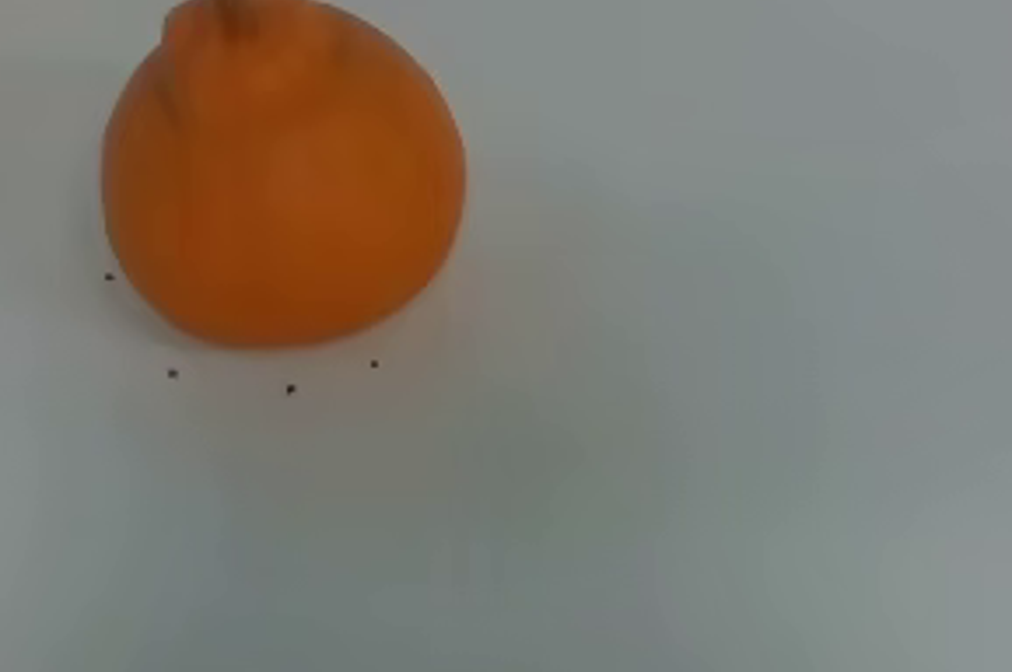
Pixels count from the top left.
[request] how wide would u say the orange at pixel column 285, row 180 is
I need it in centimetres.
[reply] About 8.3cm.
